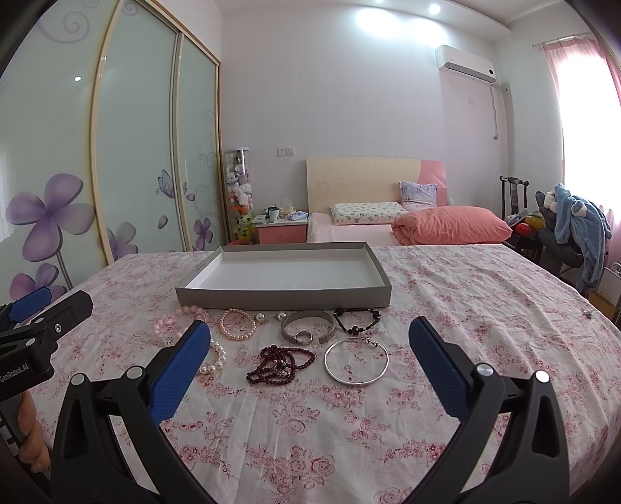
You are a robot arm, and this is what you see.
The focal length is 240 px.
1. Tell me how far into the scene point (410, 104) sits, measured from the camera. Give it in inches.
81 inches
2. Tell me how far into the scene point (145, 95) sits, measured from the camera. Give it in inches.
39 inches
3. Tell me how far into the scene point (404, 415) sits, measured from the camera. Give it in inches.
6 inches
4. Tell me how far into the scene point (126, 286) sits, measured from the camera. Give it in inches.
16 inches
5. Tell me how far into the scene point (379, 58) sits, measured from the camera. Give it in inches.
75 inches
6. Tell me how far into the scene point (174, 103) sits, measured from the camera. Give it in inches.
51 inches
